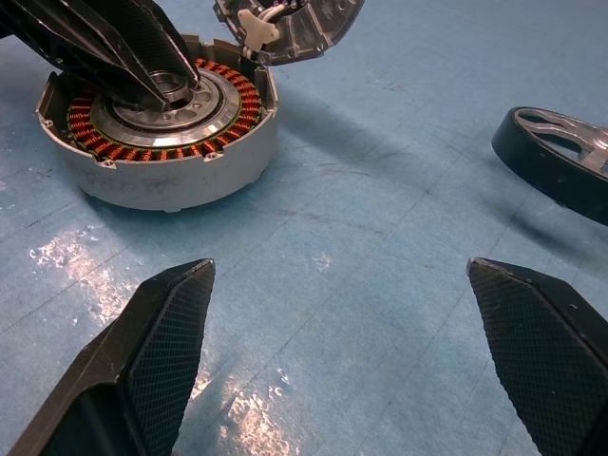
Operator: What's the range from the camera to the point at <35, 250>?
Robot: 15 cm
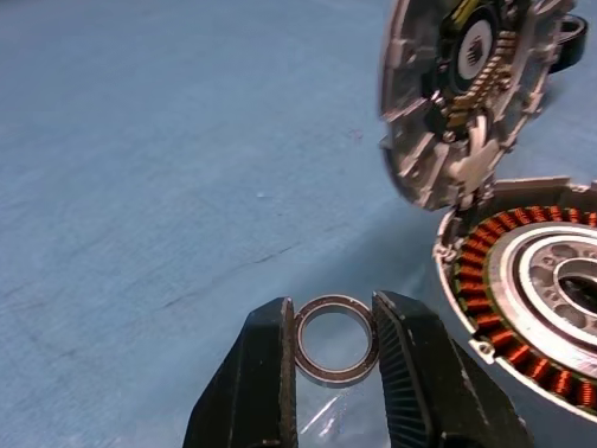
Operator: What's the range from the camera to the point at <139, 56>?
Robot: 28 cm
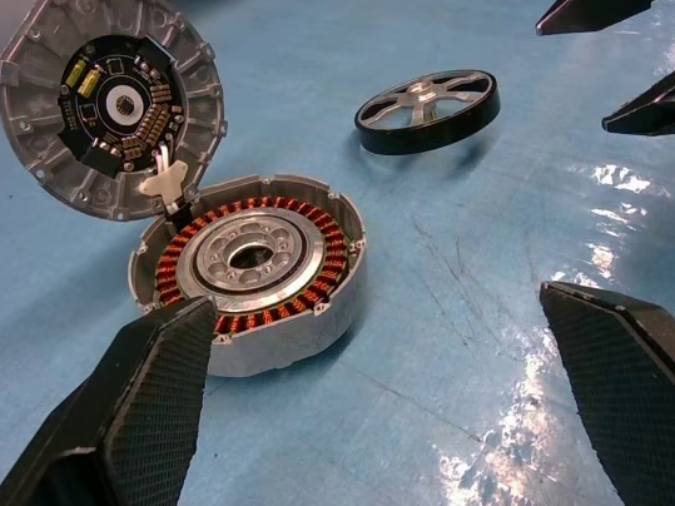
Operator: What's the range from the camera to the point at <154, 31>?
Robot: 19 cm
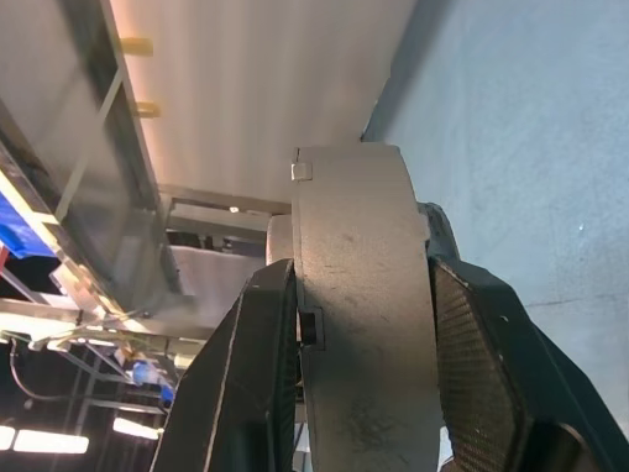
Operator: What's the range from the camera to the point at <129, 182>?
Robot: 88 cm
